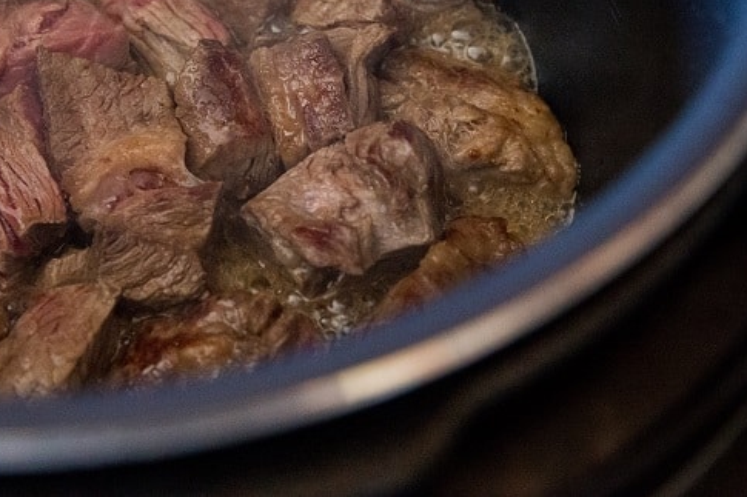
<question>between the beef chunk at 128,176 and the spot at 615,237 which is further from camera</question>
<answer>My answer is the beef chunk at 128,176.</answer>
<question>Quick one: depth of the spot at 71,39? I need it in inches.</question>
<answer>I'd estimate 12.9 in.</answer>
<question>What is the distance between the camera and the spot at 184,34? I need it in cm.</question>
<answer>The spot at 184,34 sits about 33.7 cm away.</answer>
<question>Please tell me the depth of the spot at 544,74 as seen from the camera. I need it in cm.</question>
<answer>Roughly 35.3 cm.</answer>
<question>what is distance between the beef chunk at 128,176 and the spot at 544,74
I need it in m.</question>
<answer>Estimated: 0.102 m.</answer>
